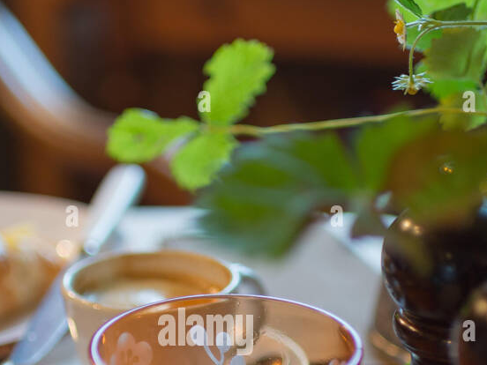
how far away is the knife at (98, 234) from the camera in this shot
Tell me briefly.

The distance from the camera to the knife at (98, 234) is 28.7 inches.

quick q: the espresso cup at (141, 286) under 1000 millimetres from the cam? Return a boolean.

true

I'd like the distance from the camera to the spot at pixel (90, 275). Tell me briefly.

In this image, the depth of the spot at pixel (90, 275) is roughly 23.8 inches.

